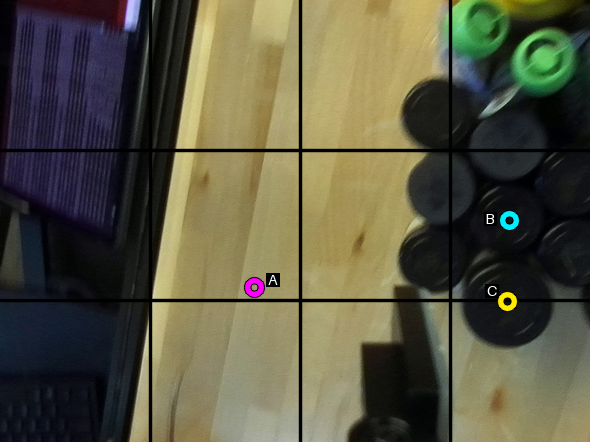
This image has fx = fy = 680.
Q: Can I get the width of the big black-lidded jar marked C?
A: 5.5 cm or so.
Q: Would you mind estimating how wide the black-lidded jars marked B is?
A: About 4.4 cm, judging by the image.
